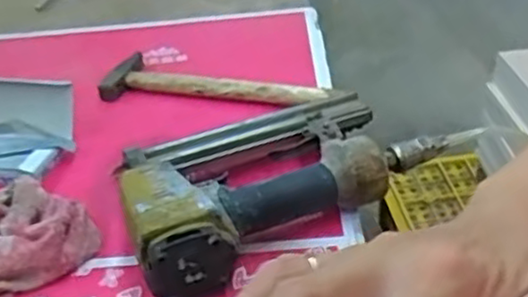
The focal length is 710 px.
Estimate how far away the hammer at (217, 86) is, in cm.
69.9
